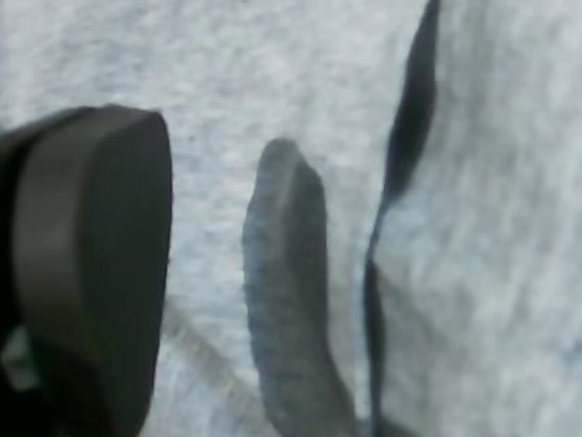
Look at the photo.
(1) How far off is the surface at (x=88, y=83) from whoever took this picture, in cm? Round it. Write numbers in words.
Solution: Seventeen centimetres
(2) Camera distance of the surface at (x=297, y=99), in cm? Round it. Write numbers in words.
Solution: Thirteen centimetres
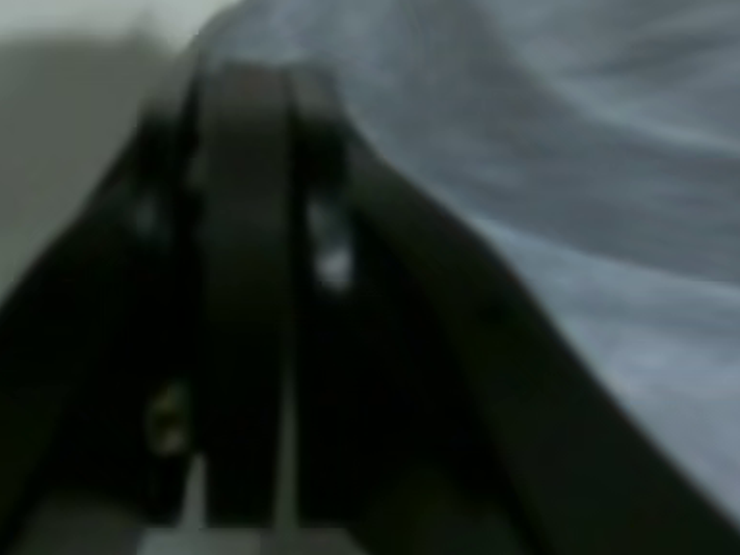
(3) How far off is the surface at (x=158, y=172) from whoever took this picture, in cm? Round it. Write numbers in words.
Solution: Ten centimetres
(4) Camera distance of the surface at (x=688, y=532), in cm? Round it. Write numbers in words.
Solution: Seven centimetres
